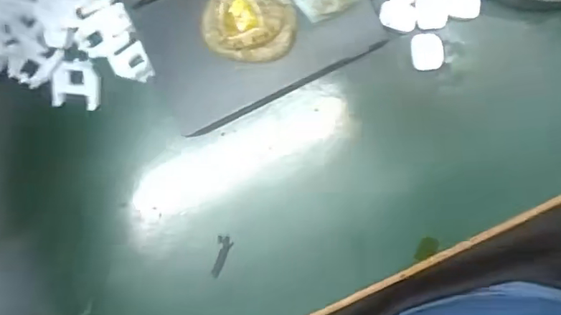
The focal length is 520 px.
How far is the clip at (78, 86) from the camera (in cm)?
26.3
